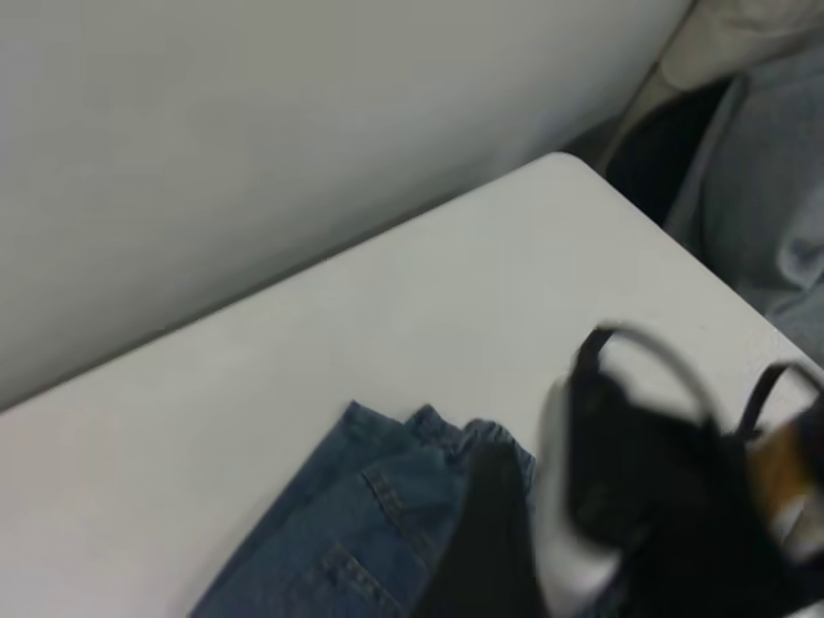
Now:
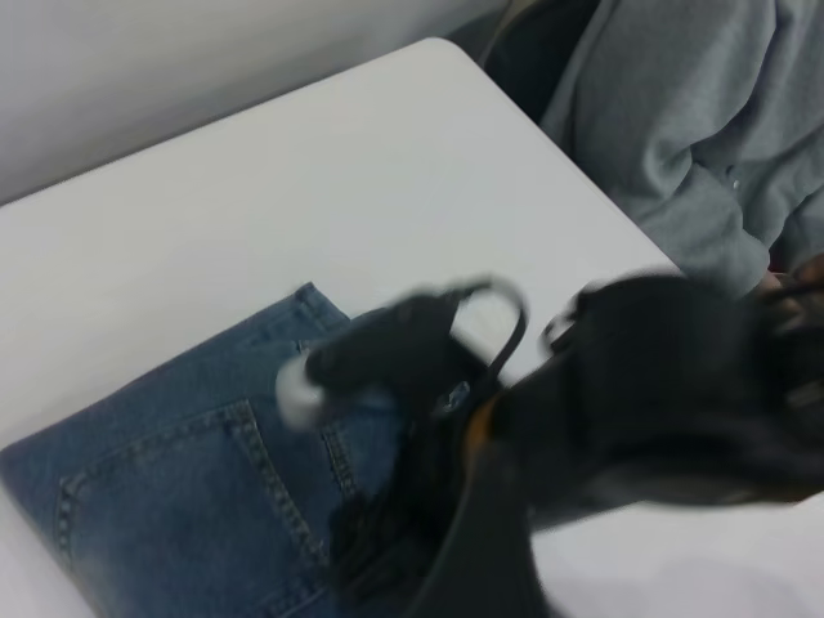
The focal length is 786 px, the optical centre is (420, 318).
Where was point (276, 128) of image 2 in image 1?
[411, 251]
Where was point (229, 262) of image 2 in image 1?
[372, 381]
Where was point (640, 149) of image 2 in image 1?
[773, 247]
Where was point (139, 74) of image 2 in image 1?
[290, 210]
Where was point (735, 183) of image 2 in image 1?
out of view
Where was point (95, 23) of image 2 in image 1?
[255, 173]
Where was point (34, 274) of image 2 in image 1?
[203, 400]
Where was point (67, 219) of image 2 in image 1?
[231, 348]
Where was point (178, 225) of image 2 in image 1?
[326, 348]
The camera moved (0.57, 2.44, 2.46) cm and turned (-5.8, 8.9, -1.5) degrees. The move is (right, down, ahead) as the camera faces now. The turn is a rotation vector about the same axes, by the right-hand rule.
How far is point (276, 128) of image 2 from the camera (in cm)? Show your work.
Match in image 1: (411, 251)
Lens distortion: small
Corrected for the turn = (411, 251) rotated by (5.8, -8.9, 1.5) degrees = (289, 166)
Shift in y = 166 - 128 = 38 px
Pixels from centre = 166 - 318 = -152 px
Depth = (focal length · move down - pixels from centre · move ahead) / shift = (786 · 2.44 - (-152) · 2.46) / 38 = (1917.84 - (-373.92)) / 38 = 2291.76 / 38 = 60.3 cm
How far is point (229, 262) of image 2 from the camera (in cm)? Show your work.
Match in image 1: (372, 381)
Lens distortion: small
Corrected for the turn = (372, 381) rotated by (5.8, -8.9, 1.5) degrees = (247, 299)
Shift in y = 299 - 262 = 37 px
Pixels from centre = 299 - 318 = -19 px
Depth = (focal length · move down - pixels from centre · move ahead) / shift = (786 · 2.44 - (-19) · 2.46) / 37 = (1917.84 - (-46.74)) / 37 = 1964.58 / 37 = 53.1 cm
